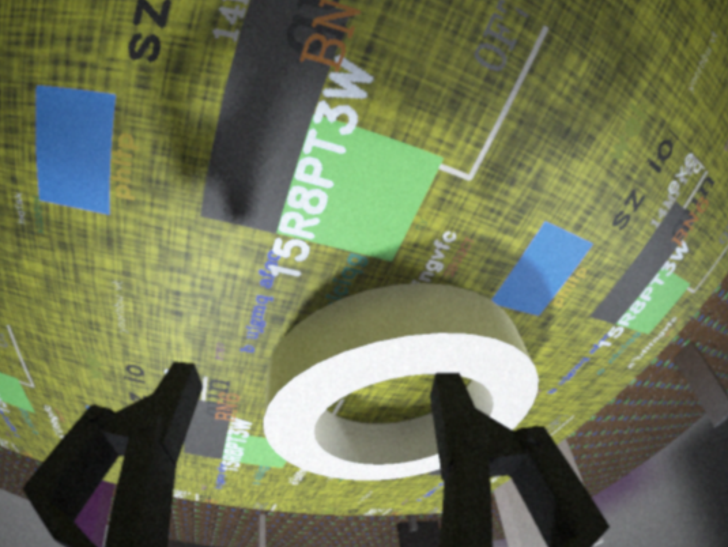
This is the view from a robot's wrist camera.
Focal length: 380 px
Please give distance of the spot at column 494, row 120 from the spot at column 290, row 174. (Unit: inches) Just the number. -> 2.3
what is distance between the spot at column 629, row 255 and the spot at column 483, row 0
(Unit: inches) Just the number. -> 4.6
Work out how far the spot at column 340, row 316 is from the camera's viewpoint. (Unit: inches) Just the number. -> 5.0
Would you say the spot at column 192, row 432 or the spot at column 494, row 120 is farther from the camera? -> spot at column 192, row 432
Estimate depth: the spot at column 629, row 255. (Unit: inches) Just the number. -> 5.4
I need the actual distance from the spot at column 192, row 432 to the spot at column 136, row 370, not the on-screen one. (Unit: inches) Just the number. -> 2.2
How far off is the spot at column 290, row 174 from whoever took this picture? (Unit: inches) Just the number. -> 4.1
